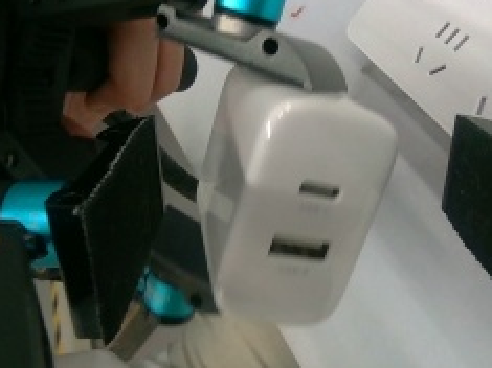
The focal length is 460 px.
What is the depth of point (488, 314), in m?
0.181
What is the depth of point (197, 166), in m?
0.367
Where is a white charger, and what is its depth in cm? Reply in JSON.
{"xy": [302, 147], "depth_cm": 8.3}
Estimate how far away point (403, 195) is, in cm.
22.4
